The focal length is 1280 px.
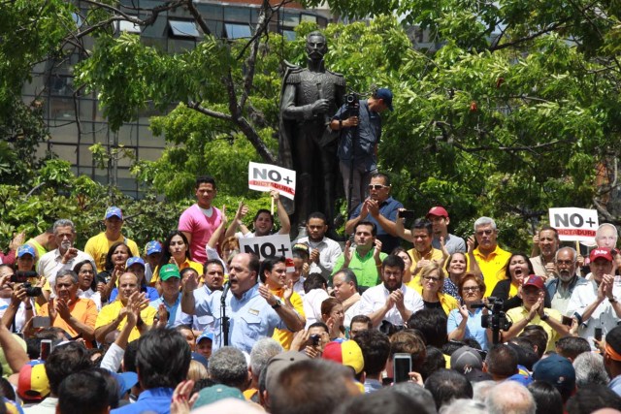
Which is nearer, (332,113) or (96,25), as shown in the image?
(332,113)

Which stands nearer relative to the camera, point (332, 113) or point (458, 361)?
point (458, 361)

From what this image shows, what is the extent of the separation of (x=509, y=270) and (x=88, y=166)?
3623 centimetres

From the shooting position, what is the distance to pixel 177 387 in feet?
19.5

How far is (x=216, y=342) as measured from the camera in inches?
402

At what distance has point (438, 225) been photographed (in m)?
13.4

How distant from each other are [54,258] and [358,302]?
3.66 m

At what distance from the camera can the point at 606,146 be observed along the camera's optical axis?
68.7 ft

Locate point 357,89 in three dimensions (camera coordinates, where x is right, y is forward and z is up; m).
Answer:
(0.77, 20.94, 1.92)

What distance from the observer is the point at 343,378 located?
443cm

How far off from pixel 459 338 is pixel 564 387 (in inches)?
120

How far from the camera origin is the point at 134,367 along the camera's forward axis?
7566 mm

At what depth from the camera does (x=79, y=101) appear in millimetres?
42375

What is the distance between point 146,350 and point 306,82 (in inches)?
351

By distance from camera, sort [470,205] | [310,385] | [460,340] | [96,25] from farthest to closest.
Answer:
[470,205]
[96,25]
[460,340]
[310,385]

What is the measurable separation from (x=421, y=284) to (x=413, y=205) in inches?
392

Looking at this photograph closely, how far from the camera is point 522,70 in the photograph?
1908 centimetres

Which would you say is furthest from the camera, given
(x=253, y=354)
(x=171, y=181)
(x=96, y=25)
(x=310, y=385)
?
(x=171, y=181)

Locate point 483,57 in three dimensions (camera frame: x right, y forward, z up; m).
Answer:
(2.73, 20.19, 2.36)

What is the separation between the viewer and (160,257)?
13141mm

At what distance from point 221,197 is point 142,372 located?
896 inches

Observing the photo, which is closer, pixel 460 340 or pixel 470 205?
pixel 460 340

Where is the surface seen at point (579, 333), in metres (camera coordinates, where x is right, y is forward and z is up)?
(2.35, 11.19, -1.10)
